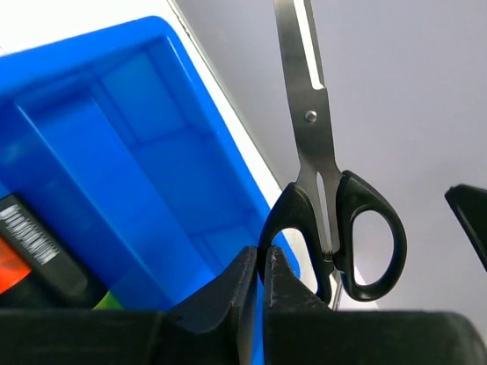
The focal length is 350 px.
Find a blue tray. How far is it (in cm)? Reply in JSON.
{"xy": [118, 149], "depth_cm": 24.1}
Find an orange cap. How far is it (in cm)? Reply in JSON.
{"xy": [14, 270], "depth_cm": 16.3}
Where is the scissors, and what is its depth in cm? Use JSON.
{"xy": [350, 197], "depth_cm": 14.1}
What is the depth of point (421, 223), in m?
0.494
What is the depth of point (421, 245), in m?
0.524
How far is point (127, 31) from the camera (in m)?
0.164
